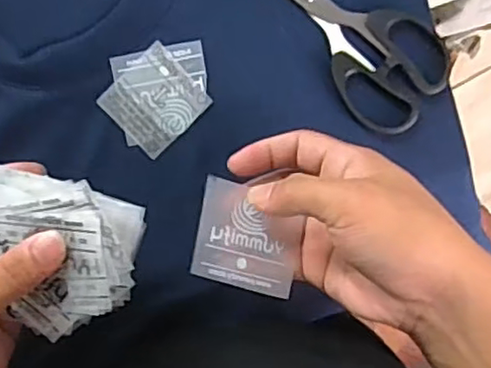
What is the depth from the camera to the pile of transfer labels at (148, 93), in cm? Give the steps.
Opposite edges: (154, 41), (154, 159)
Actual span across the view ≈ 7.3 cm
Apparent span = 159 − 41 = 118 px
Focal length ≈ 620 px
Distance = focal length × actual span ÷ apparent span = 620 × 7.3 ÷ 118 = 38.4 cm
